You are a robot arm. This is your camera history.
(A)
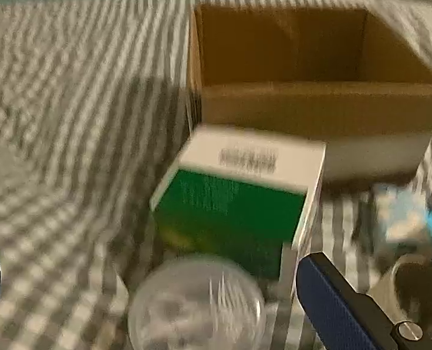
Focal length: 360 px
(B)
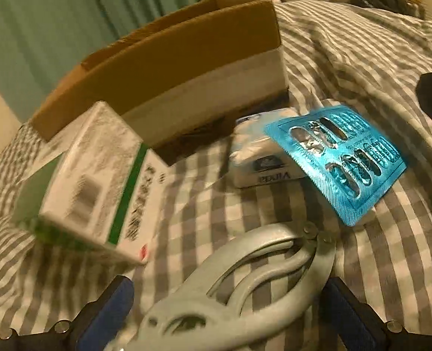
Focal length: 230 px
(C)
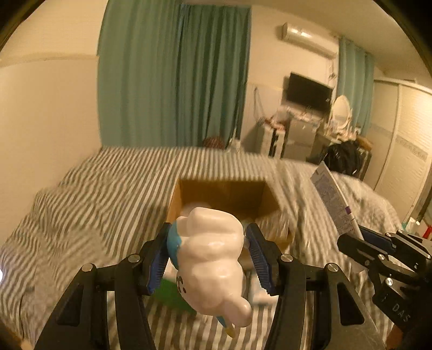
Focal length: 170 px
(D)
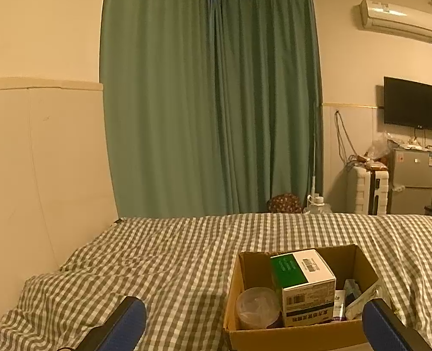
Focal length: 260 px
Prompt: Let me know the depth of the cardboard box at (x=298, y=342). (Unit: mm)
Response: ~245 mm

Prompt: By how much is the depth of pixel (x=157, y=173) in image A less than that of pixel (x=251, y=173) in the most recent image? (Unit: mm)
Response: 2182 mm

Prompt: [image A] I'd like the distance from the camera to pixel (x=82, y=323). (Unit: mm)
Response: ~175 mm

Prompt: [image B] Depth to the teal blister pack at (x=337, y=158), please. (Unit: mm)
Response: ~109 mm

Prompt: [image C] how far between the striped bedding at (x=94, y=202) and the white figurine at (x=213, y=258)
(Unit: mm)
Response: ~459 mm

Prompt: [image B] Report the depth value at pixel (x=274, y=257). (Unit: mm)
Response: ~108 mm

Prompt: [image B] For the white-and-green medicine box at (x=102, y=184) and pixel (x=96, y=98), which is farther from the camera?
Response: pixel (x=96, y=98)

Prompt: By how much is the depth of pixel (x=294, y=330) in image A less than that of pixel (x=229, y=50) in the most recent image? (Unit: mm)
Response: 2148 mm

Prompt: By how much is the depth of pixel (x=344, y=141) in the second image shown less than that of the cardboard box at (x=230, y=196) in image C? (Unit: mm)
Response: 294 mm

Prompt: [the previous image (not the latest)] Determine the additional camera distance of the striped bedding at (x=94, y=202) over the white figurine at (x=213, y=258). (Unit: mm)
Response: ~314 mm

